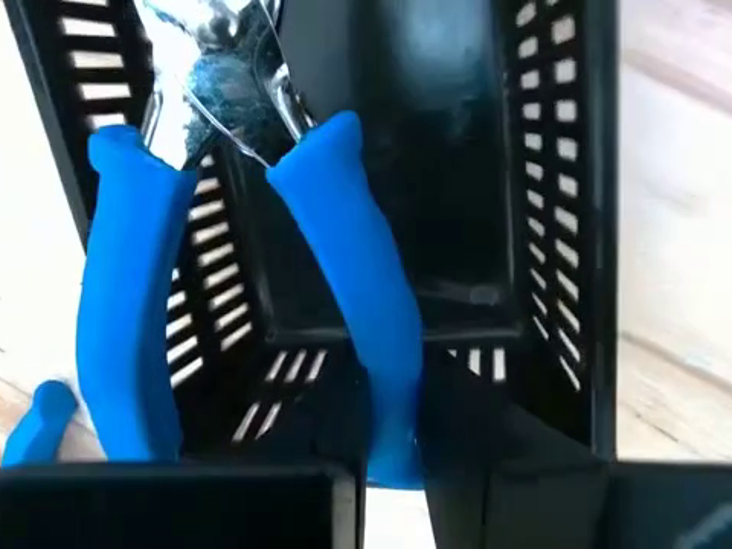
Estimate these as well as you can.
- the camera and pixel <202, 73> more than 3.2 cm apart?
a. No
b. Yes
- b. Yes
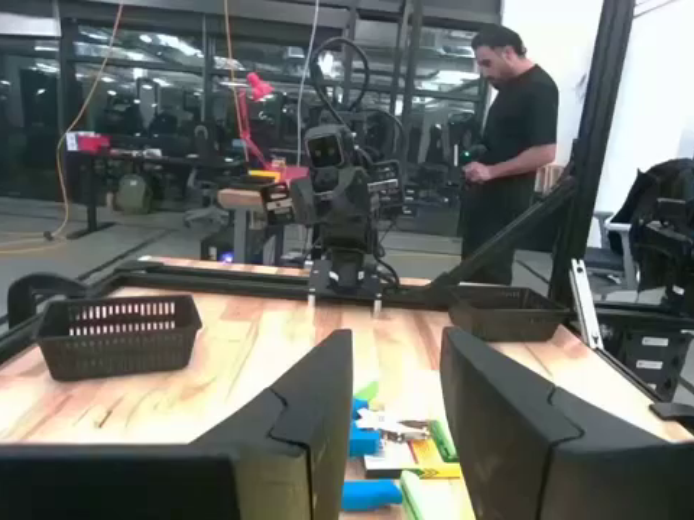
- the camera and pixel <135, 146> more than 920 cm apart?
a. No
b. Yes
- a. No
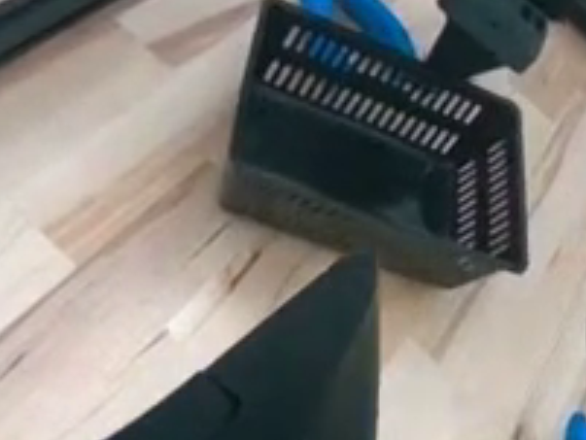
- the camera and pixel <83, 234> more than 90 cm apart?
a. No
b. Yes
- a. No
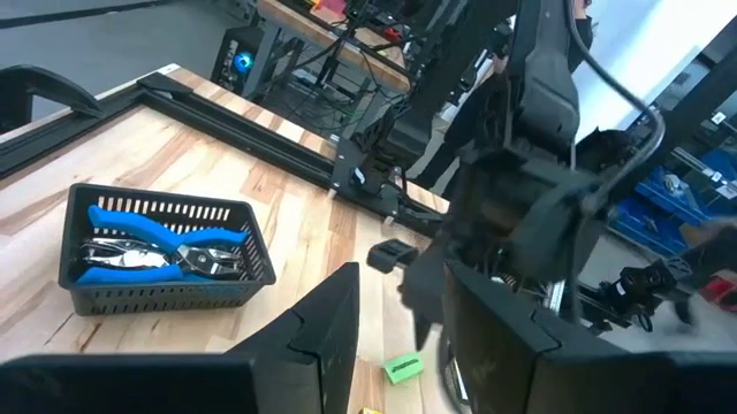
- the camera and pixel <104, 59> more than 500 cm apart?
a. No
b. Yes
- a. No
